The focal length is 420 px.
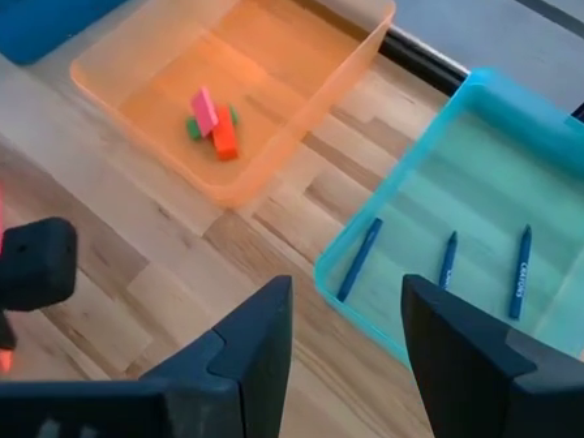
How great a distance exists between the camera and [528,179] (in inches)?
15.83

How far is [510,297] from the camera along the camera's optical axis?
363mm

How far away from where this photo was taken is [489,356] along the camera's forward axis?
0.064 meters

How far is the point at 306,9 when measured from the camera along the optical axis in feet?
1.565

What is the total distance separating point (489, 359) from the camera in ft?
0.210

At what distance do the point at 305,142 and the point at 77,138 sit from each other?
0.734 feet

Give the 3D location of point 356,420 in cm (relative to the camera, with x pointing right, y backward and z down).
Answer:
(5.2, -33.2, 16.0)

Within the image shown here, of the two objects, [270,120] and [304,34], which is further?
[304,34]

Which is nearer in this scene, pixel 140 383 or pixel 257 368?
pixel 140 383

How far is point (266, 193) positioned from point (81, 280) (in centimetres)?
17.8

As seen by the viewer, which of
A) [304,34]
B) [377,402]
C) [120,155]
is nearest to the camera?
[377,402]

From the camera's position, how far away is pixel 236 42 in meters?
0.463

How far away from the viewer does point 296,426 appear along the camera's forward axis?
13.01 inches

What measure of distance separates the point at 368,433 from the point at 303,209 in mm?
197

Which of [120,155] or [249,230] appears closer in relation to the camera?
[249,230]

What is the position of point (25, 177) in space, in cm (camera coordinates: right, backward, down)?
(-25.0, -40.7, -3.9)

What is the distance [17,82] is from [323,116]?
1.043ft

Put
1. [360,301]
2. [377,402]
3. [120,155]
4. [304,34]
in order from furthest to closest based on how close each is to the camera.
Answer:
1. [304,34]
2. [120,155]
3. [360,301]
4. [377,402]

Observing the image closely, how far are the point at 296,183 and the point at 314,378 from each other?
176mm

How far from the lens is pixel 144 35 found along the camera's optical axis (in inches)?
16.19

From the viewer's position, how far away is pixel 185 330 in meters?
0.356

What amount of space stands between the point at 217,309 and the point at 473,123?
0.310 meters

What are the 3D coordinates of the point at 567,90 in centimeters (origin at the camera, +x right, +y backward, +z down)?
(100.3, -146.9, -46.7)
